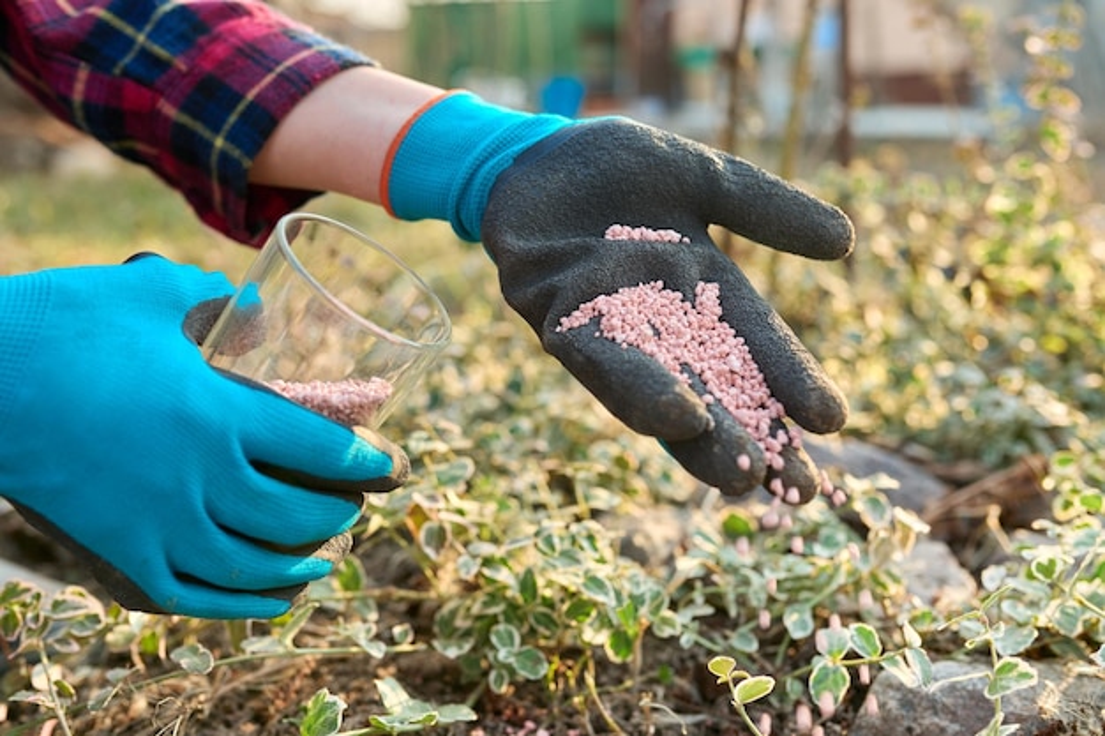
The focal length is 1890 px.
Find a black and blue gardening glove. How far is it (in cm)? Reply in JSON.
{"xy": [579, 263], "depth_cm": 71.5}
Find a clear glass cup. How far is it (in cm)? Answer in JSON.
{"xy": [330, 322], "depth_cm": 64.3}
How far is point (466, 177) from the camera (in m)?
0.78
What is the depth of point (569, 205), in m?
0.74
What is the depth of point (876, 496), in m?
0.81
